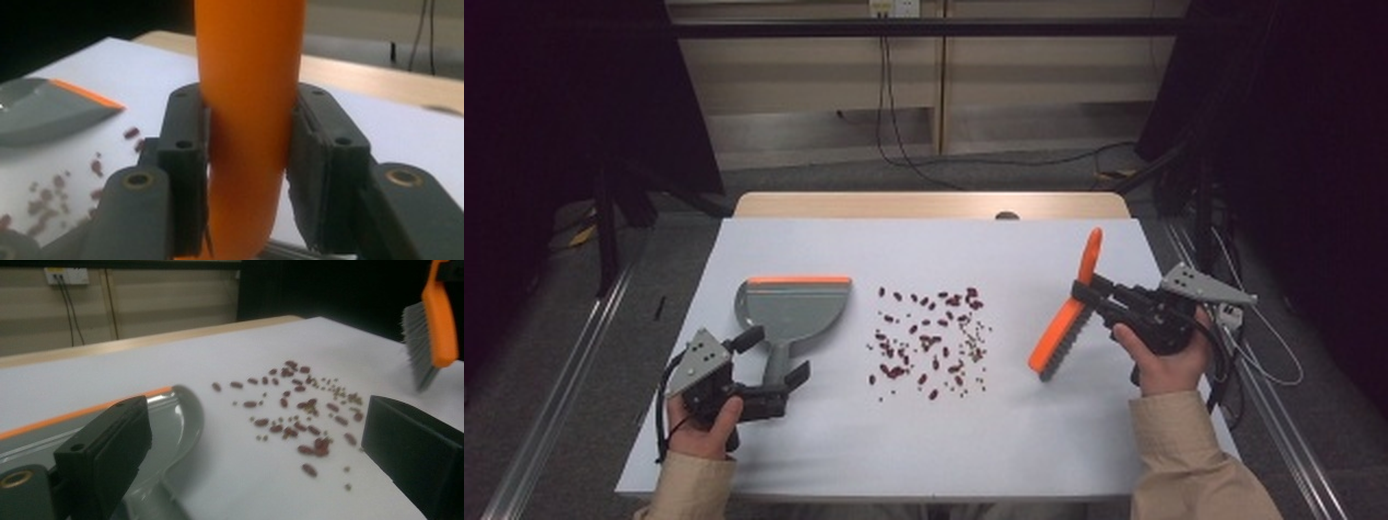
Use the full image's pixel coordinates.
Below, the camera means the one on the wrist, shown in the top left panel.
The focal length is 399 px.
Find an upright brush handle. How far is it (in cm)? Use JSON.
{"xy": [253, 11], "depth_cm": 8.1}
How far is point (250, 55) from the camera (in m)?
0.08
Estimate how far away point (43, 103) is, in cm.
52.2
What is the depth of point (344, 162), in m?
0.07
